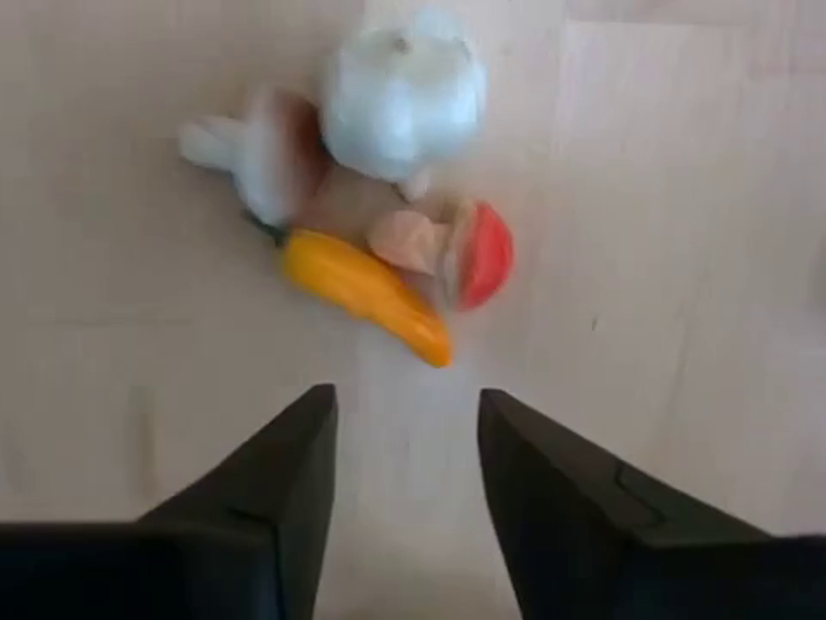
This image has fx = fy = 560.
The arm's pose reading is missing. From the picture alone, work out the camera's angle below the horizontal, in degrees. 69
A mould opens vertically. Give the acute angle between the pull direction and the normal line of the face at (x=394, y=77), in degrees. 35
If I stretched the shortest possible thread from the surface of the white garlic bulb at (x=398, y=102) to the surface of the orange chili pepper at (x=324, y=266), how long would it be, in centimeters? 1.9
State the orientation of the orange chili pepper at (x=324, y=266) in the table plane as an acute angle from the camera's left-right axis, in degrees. 37
